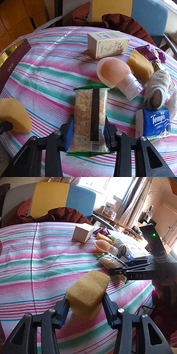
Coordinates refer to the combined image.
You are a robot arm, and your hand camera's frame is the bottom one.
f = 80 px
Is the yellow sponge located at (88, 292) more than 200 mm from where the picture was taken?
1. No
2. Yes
1.
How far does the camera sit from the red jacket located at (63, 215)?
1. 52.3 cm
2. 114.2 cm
1.
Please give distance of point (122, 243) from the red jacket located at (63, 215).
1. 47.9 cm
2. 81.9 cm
1.
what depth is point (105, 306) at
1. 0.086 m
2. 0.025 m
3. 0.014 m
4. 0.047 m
1.
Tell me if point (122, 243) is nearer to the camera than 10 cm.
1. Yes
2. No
2.
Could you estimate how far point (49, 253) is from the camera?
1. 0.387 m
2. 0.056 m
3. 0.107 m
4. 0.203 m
4.
